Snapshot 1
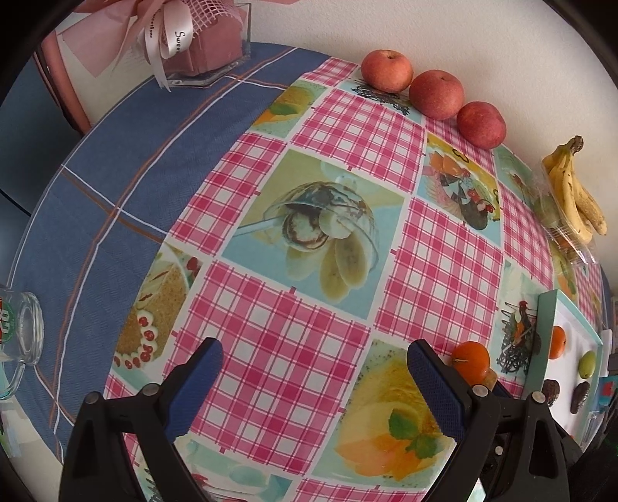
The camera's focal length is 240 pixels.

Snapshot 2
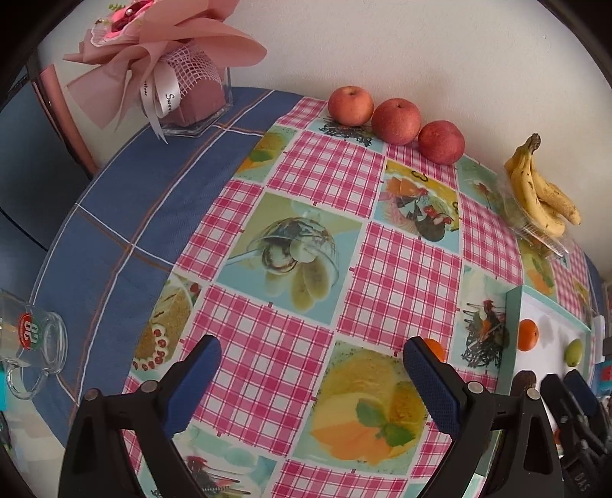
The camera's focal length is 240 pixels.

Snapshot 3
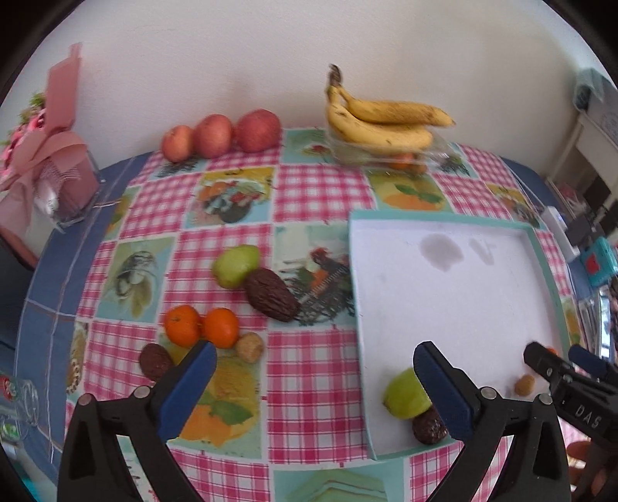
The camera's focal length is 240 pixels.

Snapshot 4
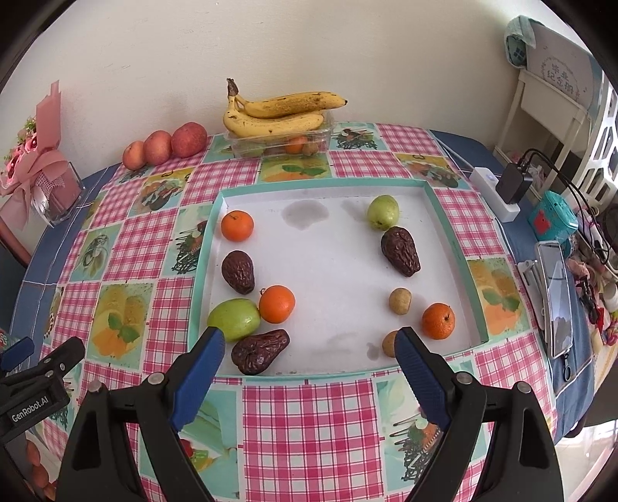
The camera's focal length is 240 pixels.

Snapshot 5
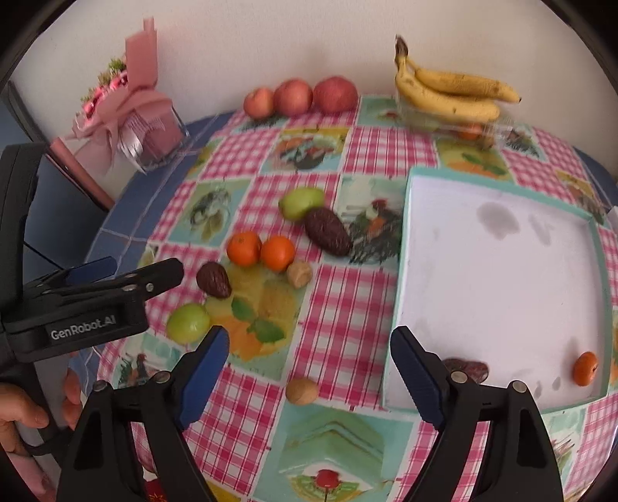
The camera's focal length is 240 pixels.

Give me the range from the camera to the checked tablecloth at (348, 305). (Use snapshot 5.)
Estimated at 211 mm.

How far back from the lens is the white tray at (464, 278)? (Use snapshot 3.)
It's about 230 mm away.

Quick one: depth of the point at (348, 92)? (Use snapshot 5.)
Roughly 315 mm from the viewpoint.

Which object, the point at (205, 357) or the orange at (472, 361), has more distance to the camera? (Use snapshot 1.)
My answer is the orange at (472, 361).

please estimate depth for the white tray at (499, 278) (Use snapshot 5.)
Approximately 175 mm.

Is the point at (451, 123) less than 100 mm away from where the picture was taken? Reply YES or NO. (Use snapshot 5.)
NO

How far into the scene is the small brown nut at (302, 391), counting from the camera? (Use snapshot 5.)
Depth: 166 mm.

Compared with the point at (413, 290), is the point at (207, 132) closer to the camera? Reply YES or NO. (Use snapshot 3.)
NO

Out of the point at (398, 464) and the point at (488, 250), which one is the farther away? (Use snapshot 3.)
The point at (488, 250) is further.

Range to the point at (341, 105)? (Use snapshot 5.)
Looks like 331 mm.

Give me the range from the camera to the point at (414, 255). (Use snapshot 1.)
Maybe 180 mm.

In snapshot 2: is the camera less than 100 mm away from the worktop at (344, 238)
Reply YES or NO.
NO

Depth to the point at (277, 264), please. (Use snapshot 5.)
The point at (277, 264) sits about 222 mm away.

